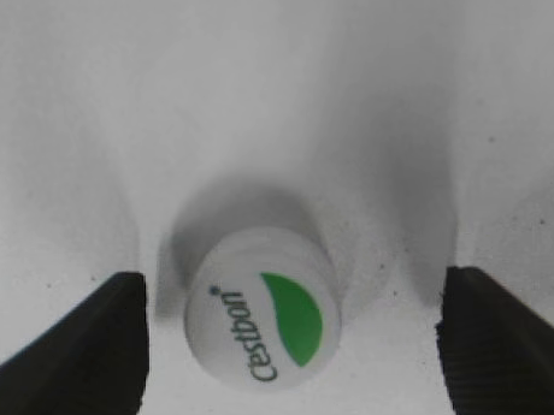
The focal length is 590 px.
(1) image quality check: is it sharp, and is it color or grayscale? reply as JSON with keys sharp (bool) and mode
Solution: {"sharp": false, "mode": "color"}
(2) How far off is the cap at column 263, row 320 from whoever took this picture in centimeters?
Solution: 11.0
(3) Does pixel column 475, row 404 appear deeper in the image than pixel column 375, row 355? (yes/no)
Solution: No.
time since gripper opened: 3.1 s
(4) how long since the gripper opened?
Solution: 3.1 s
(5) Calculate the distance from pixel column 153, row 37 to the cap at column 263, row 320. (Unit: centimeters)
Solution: 5.5
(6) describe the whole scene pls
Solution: A round white cap with a green shape and the word "Cestbon" sits on a pale, lightly speckled surface. Two dark, blurry gripper fingers come in from the lower left and lower right corners. Soft shadows fall across the surface.
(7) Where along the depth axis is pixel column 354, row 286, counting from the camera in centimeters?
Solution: 12.0
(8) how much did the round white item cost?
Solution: Can't tell its price from the photo.
